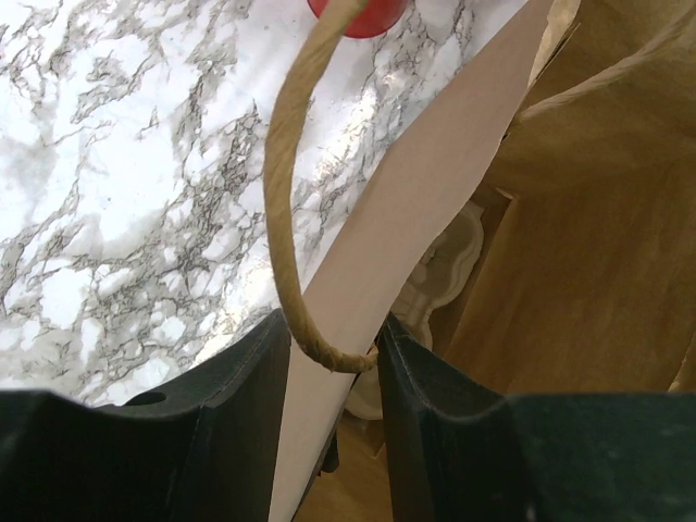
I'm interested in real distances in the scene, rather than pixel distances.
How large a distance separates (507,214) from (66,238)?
405mm

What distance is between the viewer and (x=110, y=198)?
0.39 m

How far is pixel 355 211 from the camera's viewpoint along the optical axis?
39.6cm

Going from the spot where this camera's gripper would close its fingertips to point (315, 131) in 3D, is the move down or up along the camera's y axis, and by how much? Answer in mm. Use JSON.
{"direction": "up", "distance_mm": 151}

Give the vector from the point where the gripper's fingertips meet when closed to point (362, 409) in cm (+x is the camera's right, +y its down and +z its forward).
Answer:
(1.8, 12.4, 27.4)

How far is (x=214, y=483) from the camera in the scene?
68mm

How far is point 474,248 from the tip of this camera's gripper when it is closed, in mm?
281

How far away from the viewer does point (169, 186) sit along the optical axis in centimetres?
39.6

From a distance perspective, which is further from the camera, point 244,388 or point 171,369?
point 171,369

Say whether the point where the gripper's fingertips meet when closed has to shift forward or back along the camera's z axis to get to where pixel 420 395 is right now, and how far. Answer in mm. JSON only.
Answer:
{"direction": "back", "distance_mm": 73}

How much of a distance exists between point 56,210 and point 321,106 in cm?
26.3

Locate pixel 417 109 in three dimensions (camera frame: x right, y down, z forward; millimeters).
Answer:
(67, -160, 432)

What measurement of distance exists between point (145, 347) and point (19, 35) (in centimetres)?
30.2

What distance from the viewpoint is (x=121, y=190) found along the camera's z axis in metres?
0.39

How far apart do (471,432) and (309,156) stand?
15.58 inches

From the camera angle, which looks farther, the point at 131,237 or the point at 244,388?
the point at 131,237

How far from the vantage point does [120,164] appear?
15.35 inches

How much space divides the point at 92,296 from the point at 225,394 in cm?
37.4

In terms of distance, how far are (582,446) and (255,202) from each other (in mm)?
398

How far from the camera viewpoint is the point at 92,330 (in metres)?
0.39

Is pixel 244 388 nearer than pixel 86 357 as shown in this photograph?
Yes

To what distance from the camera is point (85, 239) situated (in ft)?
1.26

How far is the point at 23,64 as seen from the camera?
1.243 ft

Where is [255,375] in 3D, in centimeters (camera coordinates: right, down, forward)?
(-2.1, 2.4, 9.4)

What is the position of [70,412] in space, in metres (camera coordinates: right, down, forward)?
(-0.026, 0.013, 0.039)
